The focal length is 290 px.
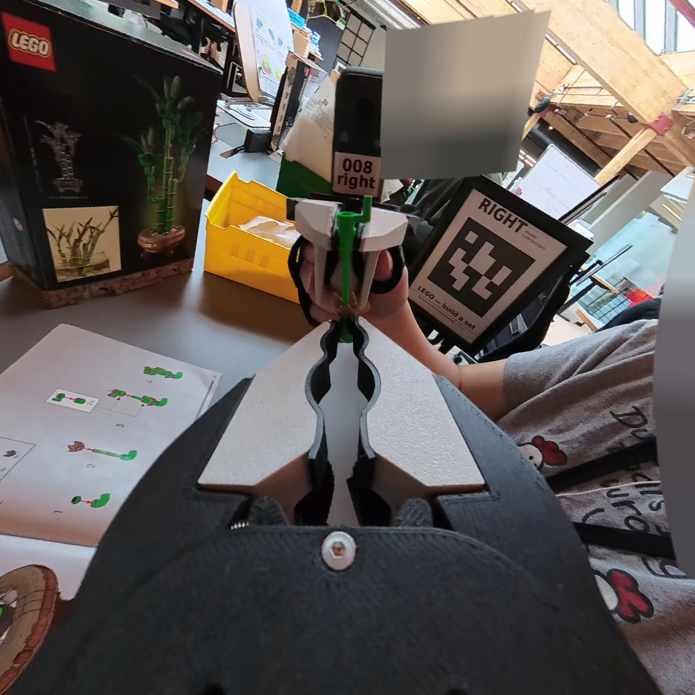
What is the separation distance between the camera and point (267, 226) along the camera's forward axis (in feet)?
1.781

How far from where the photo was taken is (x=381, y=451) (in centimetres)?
7.1

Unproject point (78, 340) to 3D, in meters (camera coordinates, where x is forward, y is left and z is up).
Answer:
(0.320, 0.295, 0.008)

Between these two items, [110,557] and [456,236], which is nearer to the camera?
[110,557]

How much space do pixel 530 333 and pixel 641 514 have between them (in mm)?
1281

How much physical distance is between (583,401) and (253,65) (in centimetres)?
130.9

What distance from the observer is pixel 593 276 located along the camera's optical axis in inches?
170.32

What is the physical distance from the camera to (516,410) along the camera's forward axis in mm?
370

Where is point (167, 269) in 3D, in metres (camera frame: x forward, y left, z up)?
(0.427, 0.263, 0.115)

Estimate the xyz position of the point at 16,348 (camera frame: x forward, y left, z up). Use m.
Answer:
(0.287, 0.327, -0.001)

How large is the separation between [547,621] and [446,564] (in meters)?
0.015

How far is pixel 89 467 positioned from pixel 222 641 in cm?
30.1

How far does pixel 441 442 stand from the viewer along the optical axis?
0.073 m

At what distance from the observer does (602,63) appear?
13.699 ft

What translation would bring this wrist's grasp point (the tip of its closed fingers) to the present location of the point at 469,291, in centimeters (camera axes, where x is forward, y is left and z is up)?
(48.3, -26.7, 10.8)

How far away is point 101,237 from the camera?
0.322 metres

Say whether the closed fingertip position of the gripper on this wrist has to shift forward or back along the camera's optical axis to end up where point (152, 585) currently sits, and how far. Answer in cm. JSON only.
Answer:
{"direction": "back", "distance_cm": 10.6}

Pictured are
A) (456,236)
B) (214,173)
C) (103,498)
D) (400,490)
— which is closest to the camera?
(400,490)

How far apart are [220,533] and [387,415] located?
0.047 meters

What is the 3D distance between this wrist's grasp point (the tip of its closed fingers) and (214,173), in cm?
74.7

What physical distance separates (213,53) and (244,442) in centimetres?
563.8

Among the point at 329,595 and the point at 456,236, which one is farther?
the point at 456,236

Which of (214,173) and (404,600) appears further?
(214,173)

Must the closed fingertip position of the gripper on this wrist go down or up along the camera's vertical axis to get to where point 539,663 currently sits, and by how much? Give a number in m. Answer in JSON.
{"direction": "down", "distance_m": 0.056}

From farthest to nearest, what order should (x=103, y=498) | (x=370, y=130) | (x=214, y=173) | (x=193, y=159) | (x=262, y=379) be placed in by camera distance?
(x=214, y=173)
(x=193, y=159)
(x=103, y=498)
(x=370, y=130)
(x=262, y=379)

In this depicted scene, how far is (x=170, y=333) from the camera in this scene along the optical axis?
15.01 inches

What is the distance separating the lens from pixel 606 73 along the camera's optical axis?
4217 mm
